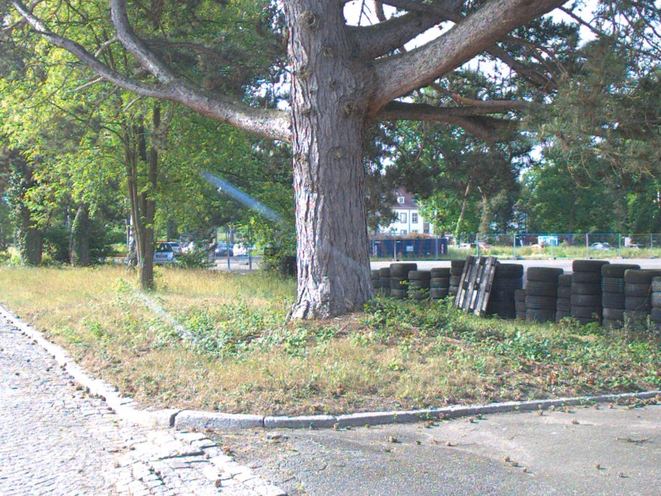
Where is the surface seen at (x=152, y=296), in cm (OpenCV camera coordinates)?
(-370, 97, 1928)

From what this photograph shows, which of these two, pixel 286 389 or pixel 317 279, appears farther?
pixel 317 279

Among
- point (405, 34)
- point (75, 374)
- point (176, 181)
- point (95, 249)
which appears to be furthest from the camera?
point (95, 249)

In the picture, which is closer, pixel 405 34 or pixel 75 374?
pixel 75 374

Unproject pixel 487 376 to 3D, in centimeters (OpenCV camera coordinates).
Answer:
(150, 117, 893)

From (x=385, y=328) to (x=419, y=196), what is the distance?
9419 millimetres

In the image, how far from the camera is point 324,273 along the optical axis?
11.6 meters

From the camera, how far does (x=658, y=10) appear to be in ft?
24.1

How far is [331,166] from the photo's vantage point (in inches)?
456

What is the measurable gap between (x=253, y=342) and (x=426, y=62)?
3856mm

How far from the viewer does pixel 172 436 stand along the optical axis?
7.29 m

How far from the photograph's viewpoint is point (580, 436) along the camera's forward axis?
7.19 m

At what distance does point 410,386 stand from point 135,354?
409 cm

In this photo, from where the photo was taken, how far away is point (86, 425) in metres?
8.03

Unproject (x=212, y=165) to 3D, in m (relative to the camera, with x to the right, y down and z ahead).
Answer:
(-3.26, -2.16, 25.60)

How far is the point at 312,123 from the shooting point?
1162cm

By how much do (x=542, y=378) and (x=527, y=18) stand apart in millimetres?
3931

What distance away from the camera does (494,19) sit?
10.6 meters

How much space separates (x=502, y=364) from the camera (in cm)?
930

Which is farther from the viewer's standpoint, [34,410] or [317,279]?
[317,279]

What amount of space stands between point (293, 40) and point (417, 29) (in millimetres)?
2428

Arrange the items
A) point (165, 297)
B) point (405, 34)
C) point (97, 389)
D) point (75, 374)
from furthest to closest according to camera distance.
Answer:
point (165, 297) > point (405, 34) > point (75, 374) > point (97, 389)

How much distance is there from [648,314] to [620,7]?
5183 millimetres
